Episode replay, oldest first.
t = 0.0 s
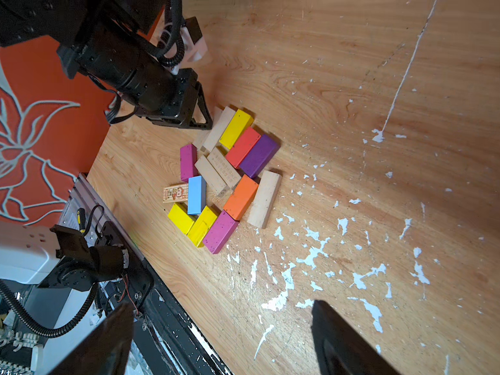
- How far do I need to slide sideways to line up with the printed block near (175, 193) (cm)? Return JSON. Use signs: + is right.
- {"right_cm": -9.0}
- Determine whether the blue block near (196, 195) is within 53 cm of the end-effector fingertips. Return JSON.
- {"result": true}
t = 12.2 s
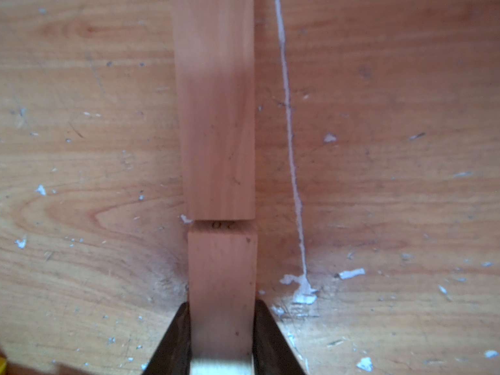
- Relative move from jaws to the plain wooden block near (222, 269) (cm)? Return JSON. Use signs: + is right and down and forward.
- {"right_cm": -0.1, "down_cm": -2.6, "forward_cm": -0.2}
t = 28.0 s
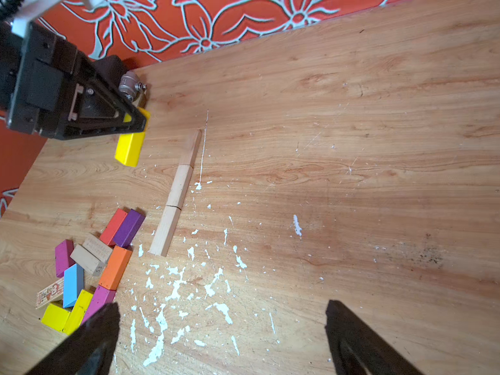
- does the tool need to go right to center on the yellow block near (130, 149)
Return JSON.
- {"result": false}
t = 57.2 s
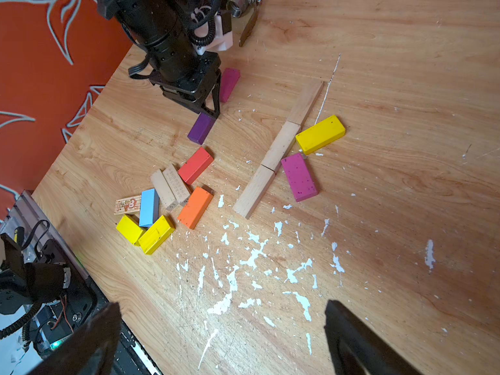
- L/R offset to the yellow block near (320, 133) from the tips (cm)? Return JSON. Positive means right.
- {"right_cm": 13.5}
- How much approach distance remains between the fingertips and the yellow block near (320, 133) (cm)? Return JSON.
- {"result_cm": 24.8}
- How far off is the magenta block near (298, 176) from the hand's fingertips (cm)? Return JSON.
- {"result_cm": 23.8}
